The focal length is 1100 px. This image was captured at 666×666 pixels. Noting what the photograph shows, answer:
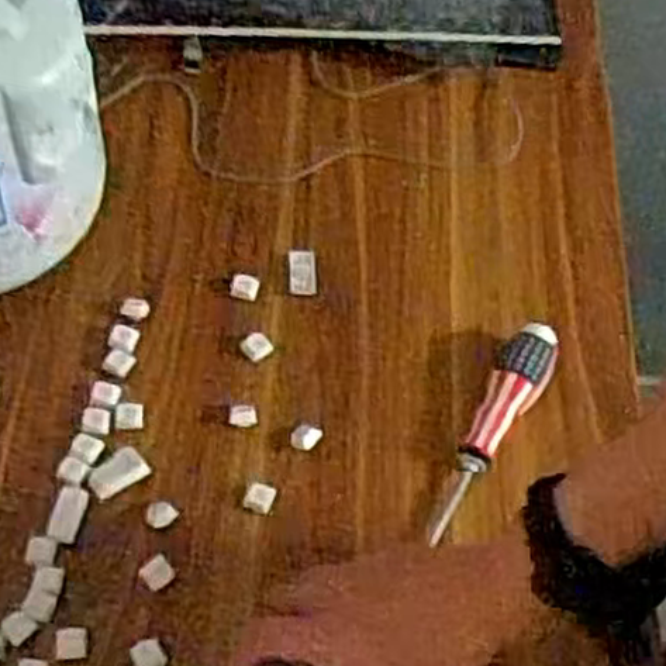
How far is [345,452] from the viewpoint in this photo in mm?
729

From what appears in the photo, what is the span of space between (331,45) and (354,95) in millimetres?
50

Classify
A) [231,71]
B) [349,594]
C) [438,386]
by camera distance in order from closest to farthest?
1. [349,594]
2. [438,386]
3. [231,71]

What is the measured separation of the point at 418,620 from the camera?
64.4 cm

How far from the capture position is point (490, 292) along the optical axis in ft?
3.072

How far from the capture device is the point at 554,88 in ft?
3.086

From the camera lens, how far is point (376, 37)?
0.915 metres

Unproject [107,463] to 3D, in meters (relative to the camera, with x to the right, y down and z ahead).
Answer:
(-0.146, 0.085, 0.718)

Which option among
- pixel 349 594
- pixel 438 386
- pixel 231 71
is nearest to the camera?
pixel 349 594

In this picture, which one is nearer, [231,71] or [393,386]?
[393,386]

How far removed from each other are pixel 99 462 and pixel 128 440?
2.5 centimetres

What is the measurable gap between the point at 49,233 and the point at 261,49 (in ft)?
0.851

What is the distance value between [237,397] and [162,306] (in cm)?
9.5

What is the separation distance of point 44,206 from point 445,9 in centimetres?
42.2

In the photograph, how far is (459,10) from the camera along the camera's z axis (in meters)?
0.973

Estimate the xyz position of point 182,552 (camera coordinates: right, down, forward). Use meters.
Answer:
(-0.094, 0.137, 0.687)

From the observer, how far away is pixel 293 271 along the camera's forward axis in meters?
0.819

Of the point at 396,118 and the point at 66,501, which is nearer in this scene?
the point at 66,501

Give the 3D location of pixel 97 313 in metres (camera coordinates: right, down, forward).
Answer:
(-0.166, -0.014, 0.790)

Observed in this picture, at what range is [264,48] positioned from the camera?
90.6 centimetres

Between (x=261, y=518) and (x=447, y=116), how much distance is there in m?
0.419

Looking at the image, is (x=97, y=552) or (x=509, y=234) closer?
(x=97, y=552)

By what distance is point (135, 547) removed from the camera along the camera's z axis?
0.688m
